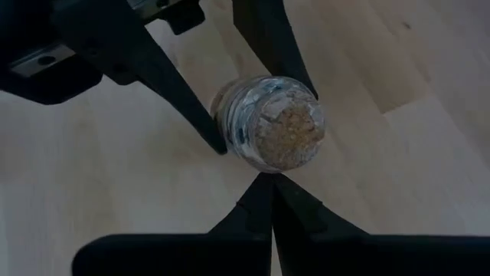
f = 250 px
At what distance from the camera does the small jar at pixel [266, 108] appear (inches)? 3.8 in
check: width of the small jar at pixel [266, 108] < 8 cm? yes
